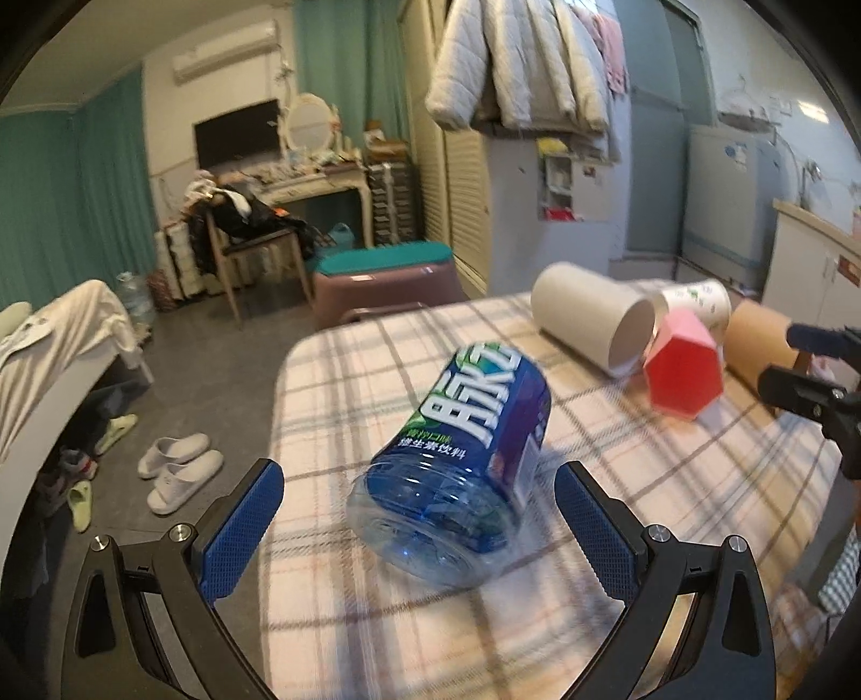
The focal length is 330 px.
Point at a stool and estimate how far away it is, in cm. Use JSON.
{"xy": [357, 285], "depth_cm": 64.1}
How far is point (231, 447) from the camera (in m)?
0.90
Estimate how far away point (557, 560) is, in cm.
13.0
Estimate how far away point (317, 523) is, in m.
0.16
